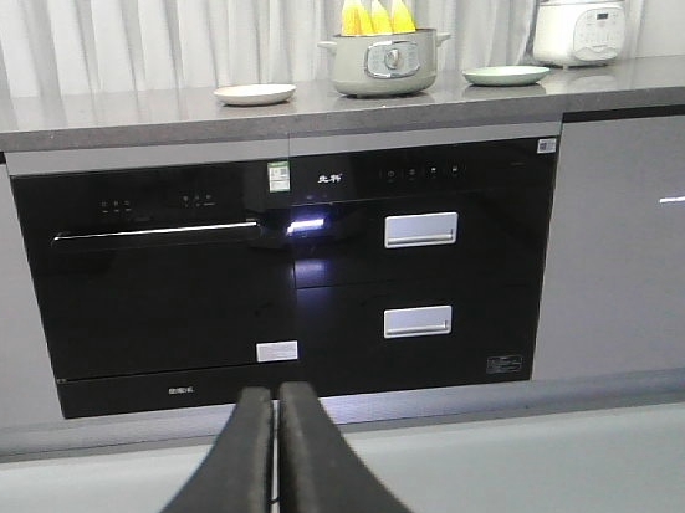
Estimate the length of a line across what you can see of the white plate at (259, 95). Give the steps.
Actual span ≈ 17.5 cm
Opposite edges: (215, 95), (291, 95)
Apparent span = 291 - 215 = 76 px
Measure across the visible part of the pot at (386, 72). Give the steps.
Actual span ≈ 12.6 cm
Opposite edges: (383, 34), (388, 94)
Apparent span = sqrt((388 - 383)^2 + (94 - 34)^2) = 60 px
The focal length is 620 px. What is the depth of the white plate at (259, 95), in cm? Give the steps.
Distance from the camera = focal length * actual span / apparent span = 620 * 17.5 / 76 = 142.8 cm
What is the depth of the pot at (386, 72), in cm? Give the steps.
Distance from the camera = focal length * actual span / apparent span = 620 * 12.6 / 60 = 130.2 cm
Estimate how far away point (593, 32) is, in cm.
164.9
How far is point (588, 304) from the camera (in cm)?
150.3
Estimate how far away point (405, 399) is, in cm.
159.3
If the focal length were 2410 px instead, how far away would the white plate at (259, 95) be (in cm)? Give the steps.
Distance from the camera = focal length * actual span / apparent span = 2410 * 17.5 / 76 = 554.9 cm
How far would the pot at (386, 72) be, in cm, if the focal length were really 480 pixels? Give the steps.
Distance from the camera = focal length * actual span / apparent span = 480 * 12.6 / 60 = 100.8 cm
